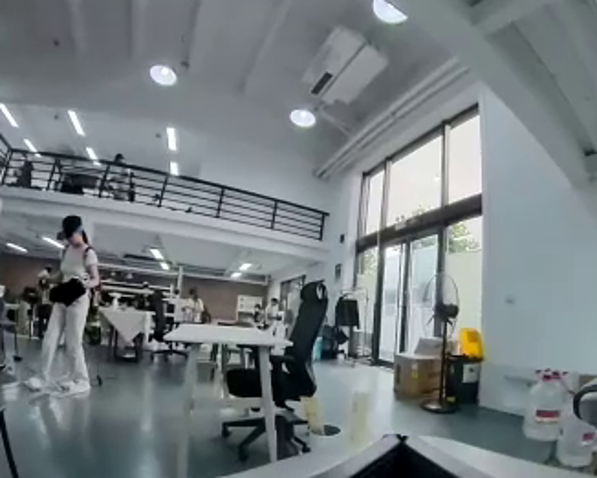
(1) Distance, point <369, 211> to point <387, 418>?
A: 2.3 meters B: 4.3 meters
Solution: B
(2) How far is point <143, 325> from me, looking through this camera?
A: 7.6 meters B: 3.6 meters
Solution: B
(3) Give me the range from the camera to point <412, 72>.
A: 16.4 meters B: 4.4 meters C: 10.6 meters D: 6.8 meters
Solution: B
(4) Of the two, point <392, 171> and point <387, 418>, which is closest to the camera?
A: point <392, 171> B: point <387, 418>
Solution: B
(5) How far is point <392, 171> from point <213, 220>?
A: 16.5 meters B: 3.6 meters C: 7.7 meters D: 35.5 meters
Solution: B
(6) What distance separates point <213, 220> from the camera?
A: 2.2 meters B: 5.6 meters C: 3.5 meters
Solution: B
